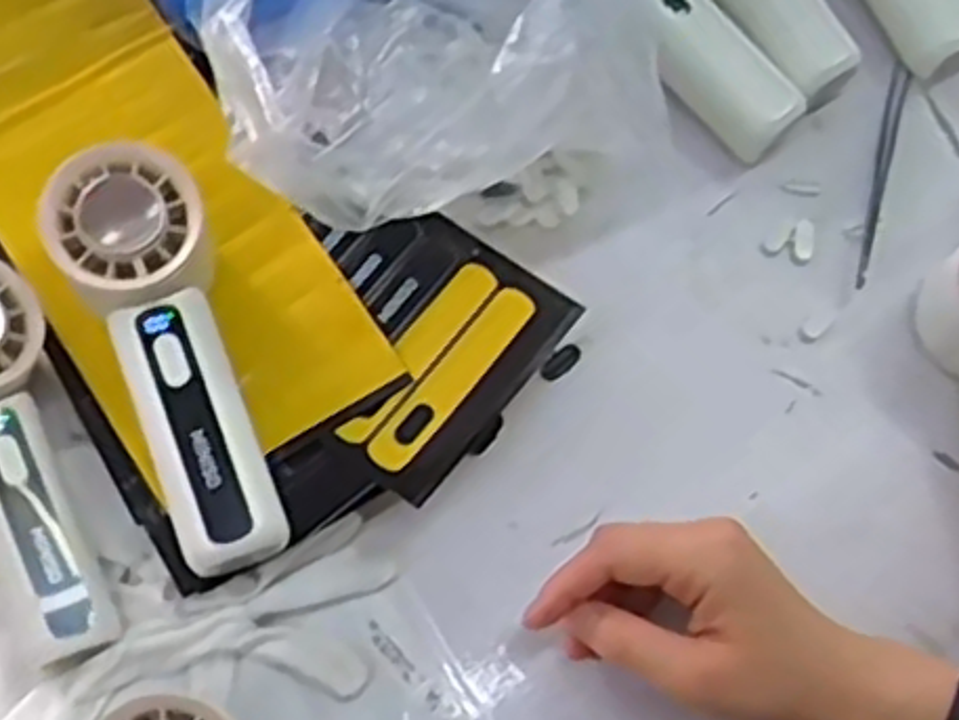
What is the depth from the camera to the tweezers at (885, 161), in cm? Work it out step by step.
Edges: (905, 66), (855, 288)
True span across the line of sight ≈ 10.2 cm
Span in pixels = sqrt((905 - 855)^2 + (288 - 66)^2) = 228 px
Focal length ≈ 1190 px
Distance from the camera = focal length * true span / span in pixels = 1190 * 10.2 / 228 = 53.2 cm
